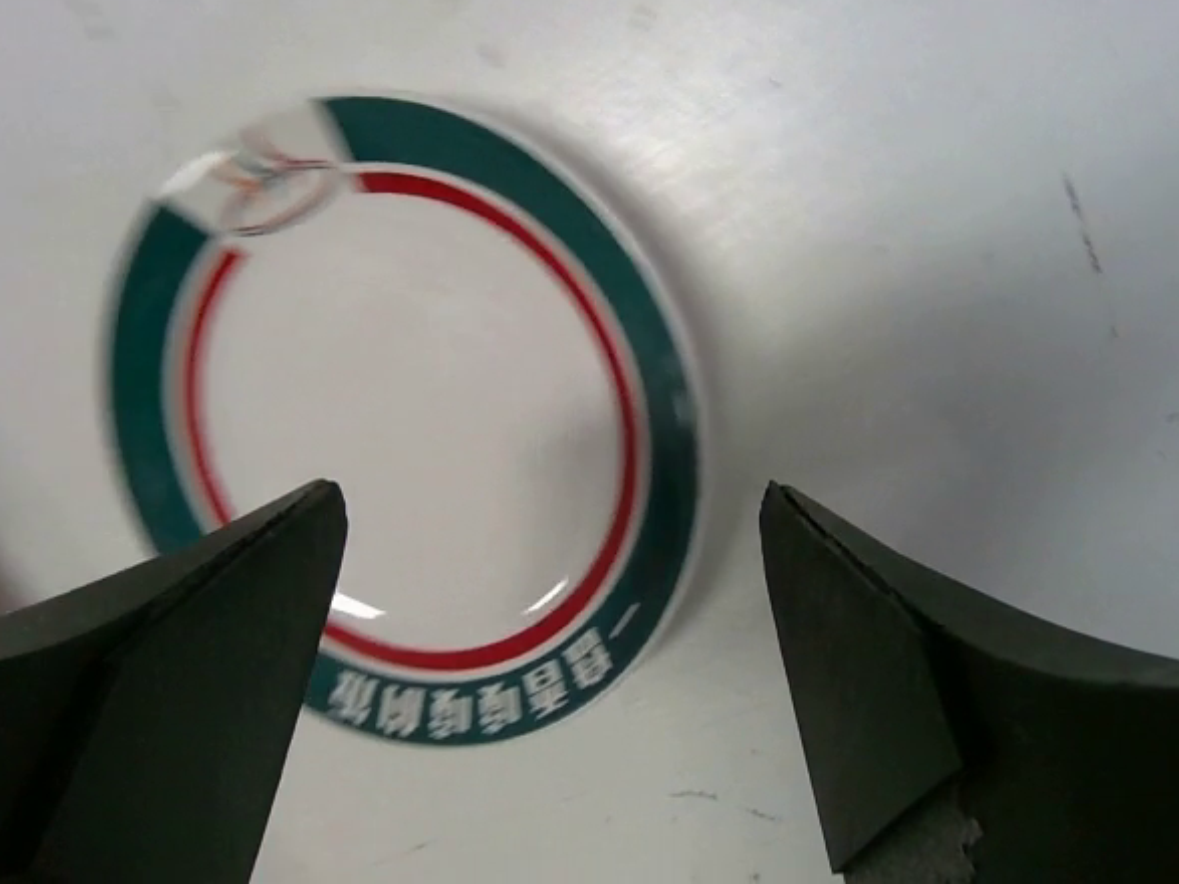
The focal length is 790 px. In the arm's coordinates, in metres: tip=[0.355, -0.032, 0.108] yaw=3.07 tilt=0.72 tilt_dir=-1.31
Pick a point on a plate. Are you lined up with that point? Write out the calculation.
Plate: pixel (372, 296)
Spot straight below the gripper: (638, 418)
Offset right in the picture ~ -0.082 m
Offset up in the picture ~ 0.032 m
Picture right, in the arm's axes = (cos(yaw), sin(yaw)) = (cos(3.07), sin(3.07)) = (-0.997, 0.072)
Picture up, in the arm's axes = (-sin(yaw), cos(yaw)) = (-0.072, -0.997)
Move = offset right * picture right + offset up * picture up = -0.082 * (-0.997, 0.072) + 0.032 * (-0.072, -0.997) = (0.079, -0.038) m
New position = tip + move = (0.355, -0.032) + (0.079, -0.038) = (0.434, -0.070) m
Length of the move = sqrt(0.079**2 + (-0.038)**2) = 0.088 m
Lined up (within 0.02 m)? 0.088 >= 0.02, so no
